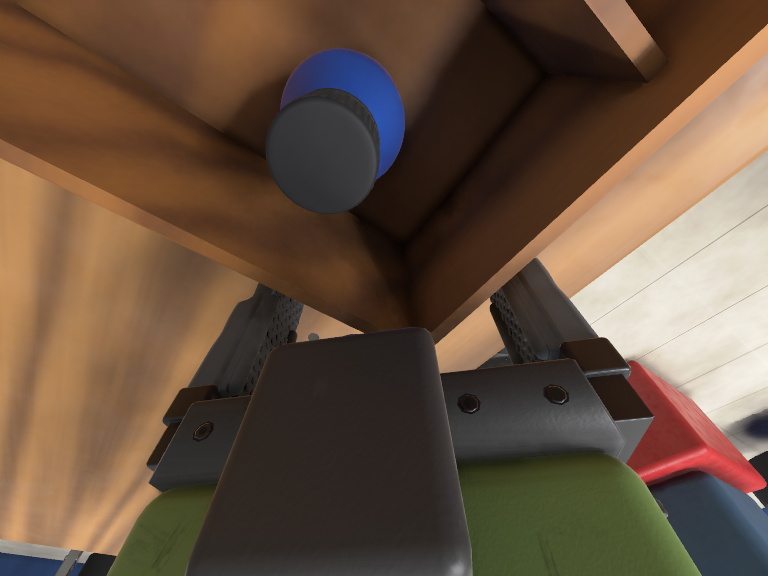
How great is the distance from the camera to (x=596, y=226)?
0.557 feet

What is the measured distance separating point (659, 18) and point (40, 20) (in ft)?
0.657

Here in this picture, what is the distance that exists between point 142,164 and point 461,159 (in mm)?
119

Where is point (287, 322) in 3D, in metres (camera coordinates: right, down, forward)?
(-0.045, 0.016, 0.143)

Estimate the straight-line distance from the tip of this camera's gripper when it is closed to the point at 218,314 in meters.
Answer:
0.124

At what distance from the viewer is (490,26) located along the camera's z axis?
113mm

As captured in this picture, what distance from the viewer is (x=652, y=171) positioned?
0.152 metres

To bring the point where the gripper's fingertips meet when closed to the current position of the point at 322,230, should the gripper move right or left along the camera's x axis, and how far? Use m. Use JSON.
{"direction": "left", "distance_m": 0.026}

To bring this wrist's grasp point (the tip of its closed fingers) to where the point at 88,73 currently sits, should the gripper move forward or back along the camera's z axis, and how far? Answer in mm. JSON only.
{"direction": "back", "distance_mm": 52}

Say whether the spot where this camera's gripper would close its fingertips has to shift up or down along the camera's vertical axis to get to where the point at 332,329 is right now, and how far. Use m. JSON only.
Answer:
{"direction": "down", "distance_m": 0.038}

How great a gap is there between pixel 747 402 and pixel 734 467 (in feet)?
2.686

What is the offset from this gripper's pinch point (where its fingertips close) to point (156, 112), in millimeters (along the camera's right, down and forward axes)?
(-85, -55, -44)

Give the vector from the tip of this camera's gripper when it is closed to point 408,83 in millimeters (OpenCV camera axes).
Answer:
(9, -72, -34)

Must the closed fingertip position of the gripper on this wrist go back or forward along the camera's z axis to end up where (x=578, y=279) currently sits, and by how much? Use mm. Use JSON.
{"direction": "forward", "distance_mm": 33}

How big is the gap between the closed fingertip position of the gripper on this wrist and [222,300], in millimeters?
114

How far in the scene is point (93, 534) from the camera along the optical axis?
0.468 metres

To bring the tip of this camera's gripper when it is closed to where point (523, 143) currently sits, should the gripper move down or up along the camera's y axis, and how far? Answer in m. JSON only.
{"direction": "up", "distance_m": 0.043}

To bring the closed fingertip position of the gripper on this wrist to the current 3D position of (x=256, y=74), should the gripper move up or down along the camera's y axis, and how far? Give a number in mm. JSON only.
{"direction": "up", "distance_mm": 74}

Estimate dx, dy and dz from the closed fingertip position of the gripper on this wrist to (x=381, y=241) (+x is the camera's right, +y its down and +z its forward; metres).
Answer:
(-0.002, -0.014, -0.004)

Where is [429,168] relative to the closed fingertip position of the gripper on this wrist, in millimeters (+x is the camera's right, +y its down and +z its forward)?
(20, -46, -15)
